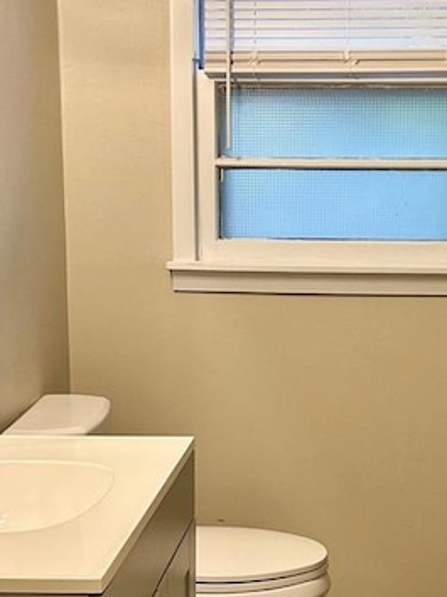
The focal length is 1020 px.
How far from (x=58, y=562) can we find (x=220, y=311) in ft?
5.24

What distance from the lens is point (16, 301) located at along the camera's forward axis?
245 cm

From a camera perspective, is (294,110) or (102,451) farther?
(294,110)

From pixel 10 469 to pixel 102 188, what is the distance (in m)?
1.22

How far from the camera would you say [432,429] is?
9.15 ft

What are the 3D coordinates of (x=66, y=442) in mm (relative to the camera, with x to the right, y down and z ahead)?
(-290, 269, 1894)

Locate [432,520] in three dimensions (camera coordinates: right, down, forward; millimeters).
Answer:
(588, 624, 2803)

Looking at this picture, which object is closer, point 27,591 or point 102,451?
point 27,591

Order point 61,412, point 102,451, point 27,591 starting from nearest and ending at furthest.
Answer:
1. point 27,591
2. point 102,451
3. point 61,412

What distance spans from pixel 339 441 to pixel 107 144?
3.41ft

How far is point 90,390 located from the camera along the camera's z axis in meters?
2.91

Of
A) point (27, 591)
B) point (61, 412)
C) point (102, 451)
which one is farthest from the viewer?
point (61, 412)

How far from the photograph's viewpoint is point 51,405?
2522 millimetres

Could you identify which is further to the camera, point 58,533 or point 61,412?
point 61,412

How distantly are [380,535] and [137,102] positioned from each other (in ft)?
4.52

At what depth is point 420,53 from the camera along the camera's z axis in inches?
107

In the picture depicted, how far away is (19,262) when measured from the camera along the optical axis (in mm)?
2476

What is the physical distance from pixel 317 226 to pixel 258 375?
17.4 inches

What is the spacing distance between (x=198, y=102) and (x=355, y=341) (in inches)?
30.6

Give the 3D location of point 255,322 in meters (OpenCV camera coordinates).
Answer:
(0.09, 0.07, 2.83)

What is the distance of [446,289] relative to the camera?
273 centimetres

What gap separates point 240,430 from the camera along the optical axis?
113 inches

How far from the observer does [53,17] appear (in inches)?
109
